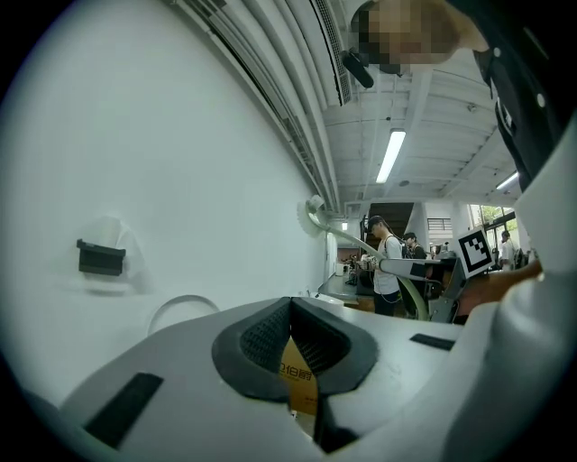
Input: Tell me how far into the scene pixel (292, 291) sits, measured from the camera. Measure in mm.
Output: Depth: 1885 mm.
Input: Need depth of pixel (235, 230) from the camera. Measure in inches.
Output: It's about 36.8 in away.
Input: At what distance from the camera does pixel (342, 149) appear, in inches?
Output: The depth is 81.3 in.
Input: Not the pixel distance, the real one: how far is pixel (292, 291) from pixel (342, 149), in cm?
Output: About 246.0 cm apart.
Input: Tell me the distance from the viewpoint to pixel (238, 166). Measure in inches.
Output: The camera is 36.8 in from pixel (238, 166).
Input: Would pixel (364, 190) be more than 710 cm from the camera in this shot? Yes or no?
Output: no
